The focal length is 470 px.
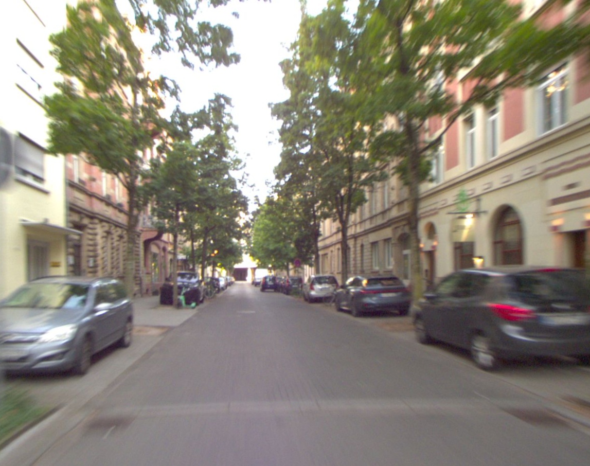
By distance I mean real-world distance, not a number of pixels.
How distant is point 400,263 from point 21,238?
1866 cm

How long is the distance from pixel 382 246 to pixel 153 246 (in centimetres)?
1695

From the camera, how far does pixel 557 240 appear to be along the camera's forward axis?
43.7 ft

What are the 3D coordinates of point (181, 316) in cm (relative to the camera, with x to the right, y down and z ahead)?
(-456, 330, 1766)

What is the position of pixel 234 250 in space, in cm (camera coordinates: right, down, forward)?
(-636, 185, 4587)

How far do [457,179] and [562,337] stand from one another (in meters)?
12.9

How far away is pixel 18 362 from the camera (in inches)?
223

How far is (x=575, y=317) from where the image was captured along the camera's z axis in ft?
22.3

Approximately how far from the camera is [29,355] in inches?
229

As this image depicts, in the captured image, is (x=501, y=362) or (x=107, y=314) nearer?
(x=501, y=362)

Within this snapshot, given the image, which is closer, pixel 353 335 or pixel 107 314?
pixel 107 314

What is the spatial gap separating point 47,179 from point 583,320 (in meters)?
15.3

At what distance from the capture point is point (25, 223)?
1344 cm

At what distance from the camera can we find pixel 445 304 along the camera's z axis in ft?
28.7

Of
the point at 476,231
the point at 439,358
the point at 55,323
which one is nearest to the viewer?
the point at 55,323

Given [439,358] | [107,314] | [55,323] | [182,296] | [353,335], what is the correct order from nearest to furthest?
[55,323] < [107,314] < [439,358] < [353,335] < [182,296]

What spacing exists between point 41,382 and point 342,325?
944 cm

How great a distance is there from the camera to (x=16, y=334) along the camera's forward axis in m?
6.01

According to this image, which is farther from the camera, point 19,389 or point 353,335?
point 353,335

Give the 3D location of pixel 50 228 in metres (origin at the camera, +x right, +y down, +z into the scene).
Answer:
(-7.60, -0.13, 13.71)

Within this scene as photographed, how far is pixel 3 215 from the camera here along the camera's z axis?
12239mm

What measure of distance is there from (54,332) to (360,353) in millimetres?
5714

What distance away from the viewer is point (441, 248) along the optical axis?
2058 centimetres
